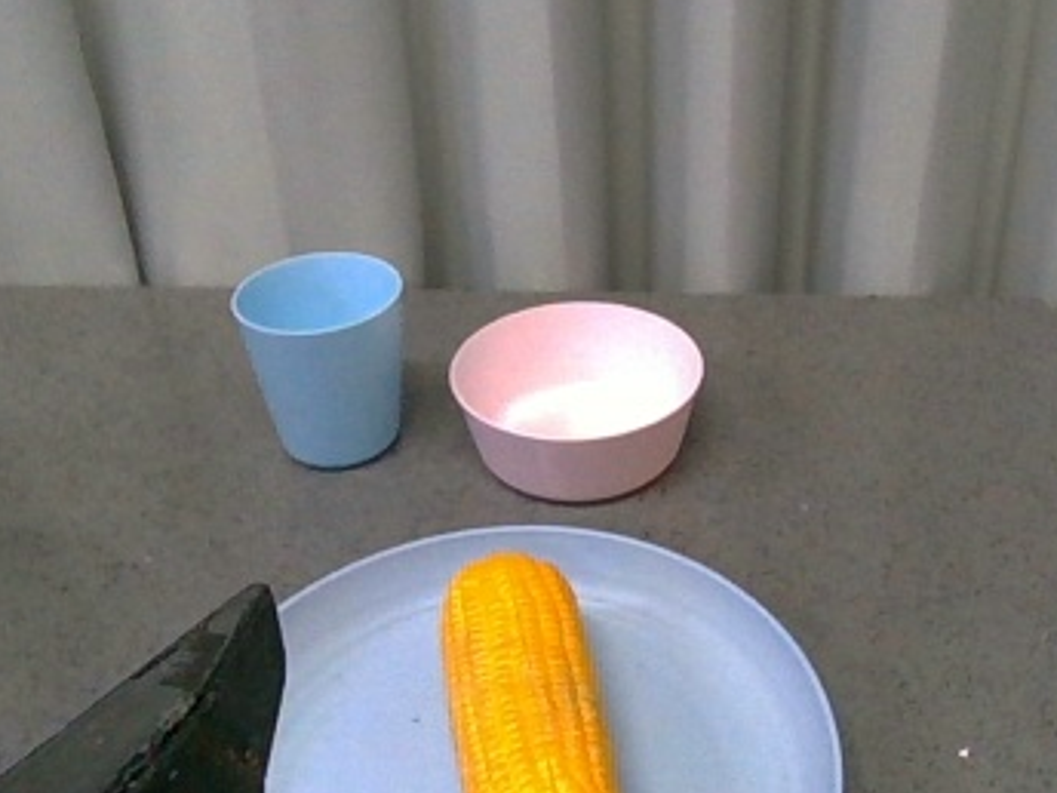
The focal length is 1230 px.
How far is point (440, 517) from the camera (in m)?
0.554
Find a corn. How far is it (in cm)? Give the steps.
Location: (530, 739)
Edges: (461, 781), (612, 753)
Size in the image = √((612 - 461)² + (781 - 753)²) = 154 px
True size ≈ 4.8 cm
Depth = focal length × true size / size in the image = 1230 × 4.8 / 154 = 38.3 cm
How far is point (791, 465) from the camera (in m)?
0.585
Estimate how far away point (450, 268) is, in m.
0.762
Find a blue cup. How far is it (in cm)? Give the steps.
Location: (333, 293)
Edges: (316, 253), (316, 465)
Size in the image = 465 - 253 = 212 px
True size ≈ 10.4 cm
Depth = focal length × true size / size in the image = 1230 × 10.4 / 212 = 60.3 cm
